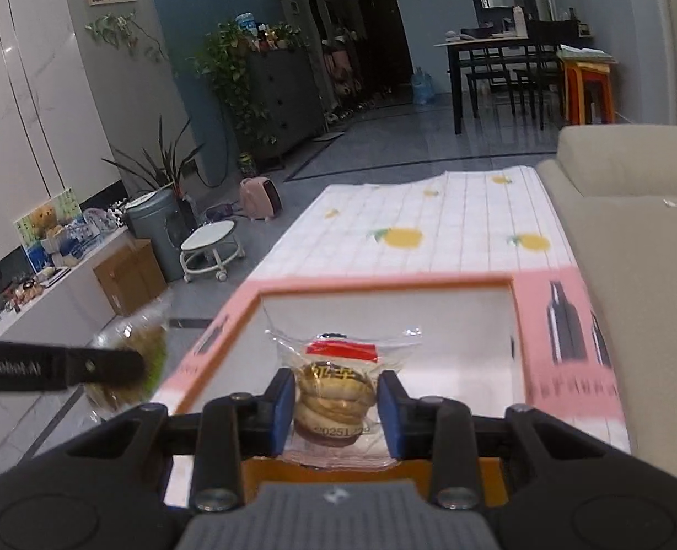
(1) Is the spot at (516, 292) nearer the camera than the spot at (236, 354), or is it the reverse?
Solution: the spot at (516, 292)
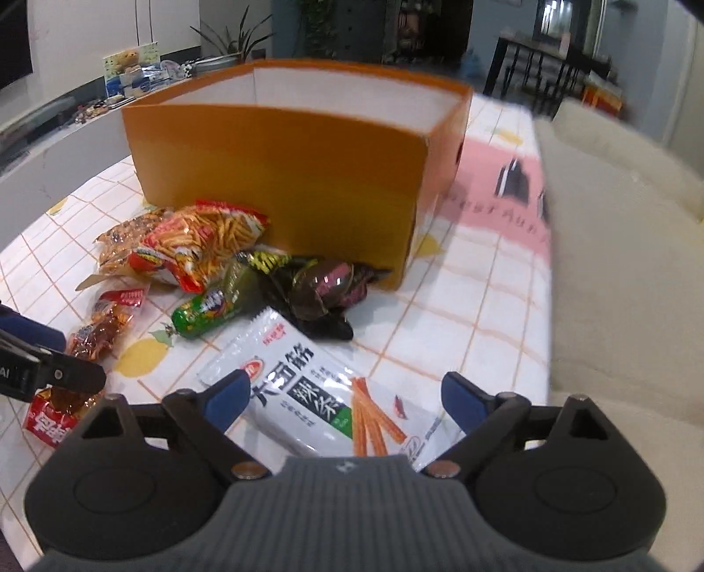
(2) Is the spot at (383, 325) nearer the camera than the spot at (331, 488), or is it the reverse?
Solution: the spot at (331, 488)
